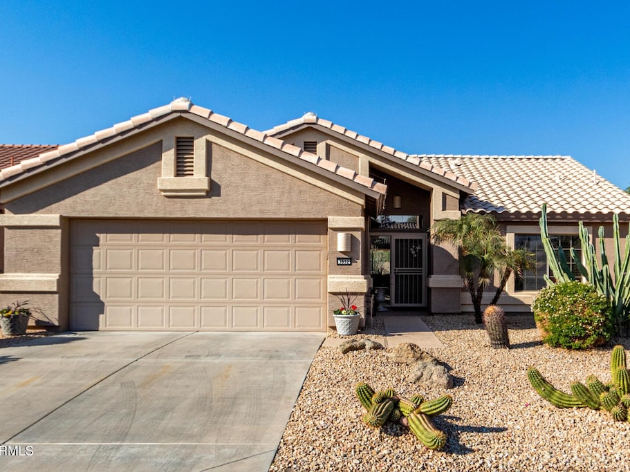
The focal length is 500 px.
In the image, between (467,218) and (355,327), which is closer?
(355,327)

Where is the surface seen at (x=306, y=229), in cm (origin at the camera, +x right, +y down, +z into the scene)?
(-19, -13, 1083)

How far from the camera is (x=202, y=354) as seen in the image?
8.56 metres

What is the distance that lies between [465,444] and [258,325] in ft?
21.2

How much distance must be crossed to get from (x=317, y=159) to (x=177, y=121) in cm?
305

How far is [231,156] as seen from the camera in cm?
1050

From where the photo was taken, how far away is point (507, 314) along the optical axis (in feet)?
45.2

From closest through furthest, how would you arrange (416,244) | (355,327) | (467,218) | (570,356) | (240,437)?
(240,437), (570,356), (355,327), (467,218), (416,244)

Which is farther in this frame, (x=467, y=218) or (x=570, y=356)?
(x=467, y=218)

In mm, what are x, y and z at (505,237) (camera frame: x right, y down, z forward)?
(5166, 36, 13749)

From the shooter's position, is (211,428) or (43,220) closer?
(211,428)

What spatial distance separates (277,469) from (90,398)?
308cm

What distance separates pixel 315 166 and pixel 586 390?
634cm

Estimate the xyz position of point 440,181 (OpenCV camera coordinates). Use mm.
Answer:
(3329, -1447, 13368)

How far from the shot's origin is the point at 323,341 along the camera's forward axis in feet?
31.9

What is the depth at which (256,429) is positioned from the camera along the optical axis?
5232 millimetres

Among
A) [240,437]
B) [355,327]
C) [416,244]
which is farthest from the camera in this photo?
[416,244]

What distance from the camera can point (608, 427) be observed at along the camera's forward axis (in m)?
5.31

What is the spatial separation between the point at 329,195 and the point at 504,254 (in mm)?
4291

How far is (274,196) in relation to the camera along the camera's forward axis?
10.5m

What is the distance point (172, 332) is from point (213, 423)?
18.5 feet

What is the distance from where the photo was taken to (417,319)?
12633 mm

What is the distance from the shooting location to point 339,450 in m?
4.70
